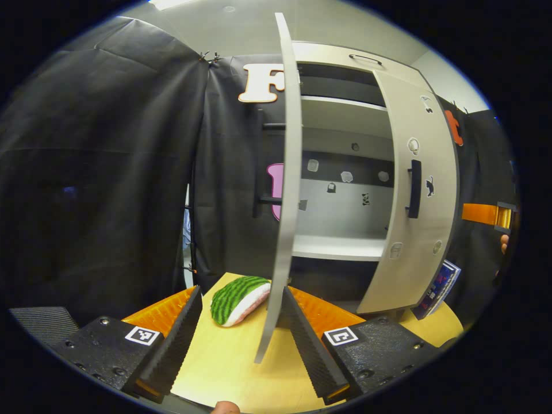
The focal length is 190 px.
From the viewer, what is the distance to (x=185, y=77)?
1.628ft

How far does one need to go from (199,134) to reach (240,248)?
579mm

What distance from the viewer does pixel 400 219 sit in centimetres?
36.3

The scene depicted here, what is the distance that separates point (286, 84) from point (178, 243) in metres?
0.671

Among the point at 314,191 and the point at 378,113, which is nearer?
the point at 378,113

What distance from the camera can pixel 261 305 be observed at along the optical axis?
0.550 meters

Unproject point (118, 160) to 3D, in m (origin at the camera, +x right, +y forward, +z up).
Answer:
(-0.397, 0.329, 0.144)

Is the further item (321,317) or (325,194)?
(325,194)

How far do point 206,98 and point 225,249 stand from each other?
2.601 ft

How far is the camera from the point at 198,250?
0.717 metres

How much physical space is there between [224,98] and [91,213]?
0.746m

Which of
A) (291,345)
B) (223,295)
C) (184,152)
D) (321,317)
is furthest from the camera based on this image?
(184,152)

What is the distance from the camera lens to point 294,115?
150 mm

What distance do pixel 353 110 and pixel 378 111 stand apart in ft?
0.245

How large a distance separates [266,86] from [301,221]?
0.668m

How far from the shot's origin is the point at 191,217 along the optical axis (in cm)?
67.4

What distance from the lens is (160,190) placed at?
0.495 metres

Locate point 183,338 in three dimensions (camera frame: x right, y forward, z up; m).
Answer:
(-0.048, 0.070, -0.087)

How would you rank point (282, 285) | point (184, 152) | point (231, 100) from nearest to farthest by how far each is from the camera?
point (282, 285) < point (184, 152) < point (231, 100)

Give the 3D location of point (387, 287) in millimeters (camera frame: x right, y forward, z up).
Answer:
(315, 386, -238)

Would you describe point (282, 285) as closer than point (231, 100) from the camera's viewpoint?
Yes

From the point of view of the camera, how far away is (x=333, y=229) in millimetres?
681

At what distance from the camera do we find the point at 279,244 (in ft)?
0.553
